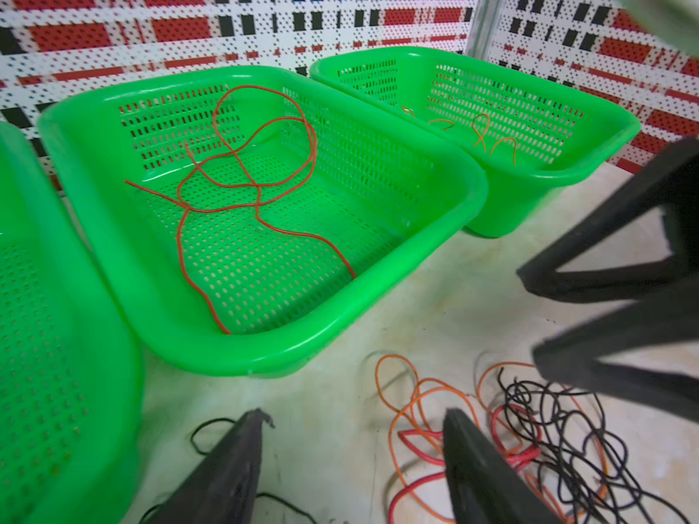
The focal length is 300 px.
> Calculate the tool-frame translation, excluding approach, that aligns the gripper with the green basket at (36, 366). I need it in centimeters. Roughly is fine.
Move 22 centimeters left and 7 centimeters down.
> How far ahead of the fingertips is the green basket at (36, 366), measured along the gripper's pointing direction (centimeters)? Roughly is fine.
Approx. 10 centimeters.
